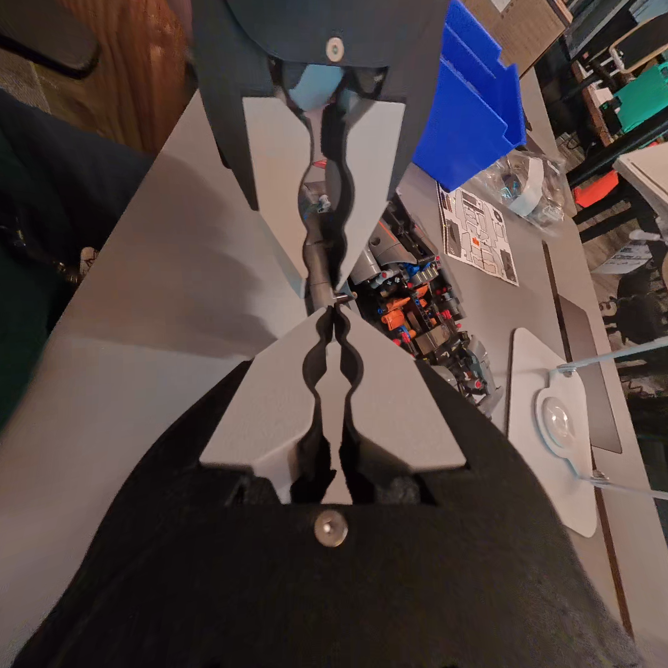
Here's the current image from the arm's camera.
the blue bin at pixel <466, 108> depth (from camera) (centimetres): 32.4
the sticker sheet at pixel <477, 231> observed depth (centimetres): 42.9
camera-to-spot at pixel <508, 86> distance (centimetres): 41.4
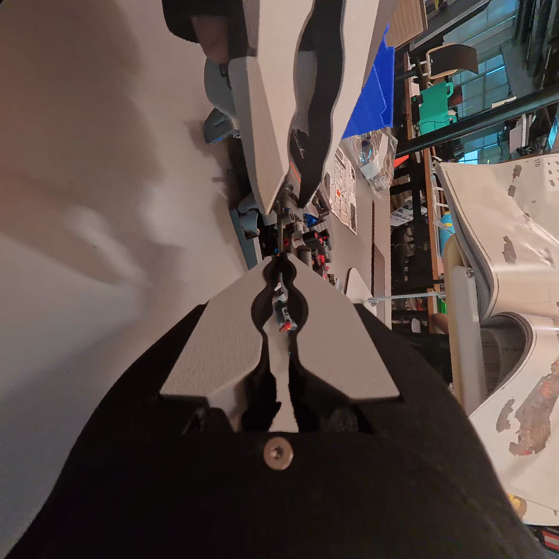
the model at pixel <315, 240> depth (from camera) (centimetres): 24.3
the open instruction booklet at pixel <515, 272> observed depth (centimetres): 32.5
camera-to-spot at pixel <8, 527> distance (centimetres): 11.1
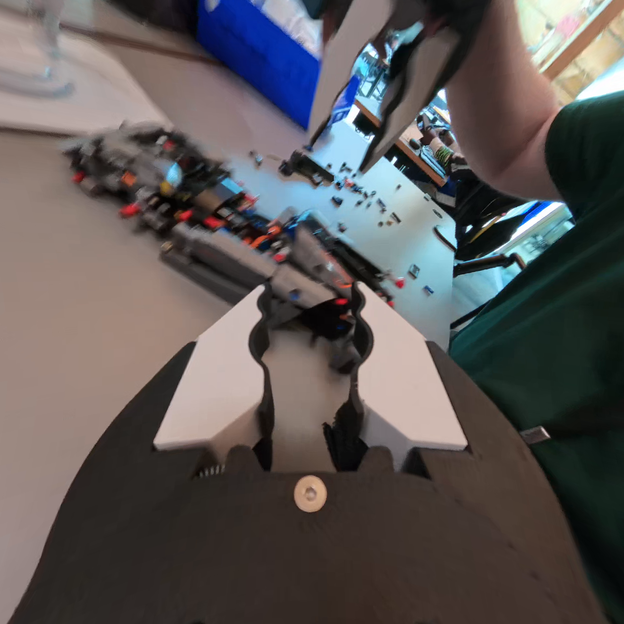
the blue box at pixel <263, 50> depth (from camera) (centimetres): 46.3
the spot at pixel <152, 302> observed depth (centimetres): 17.6
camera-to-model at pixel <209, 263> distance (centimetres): 19.2
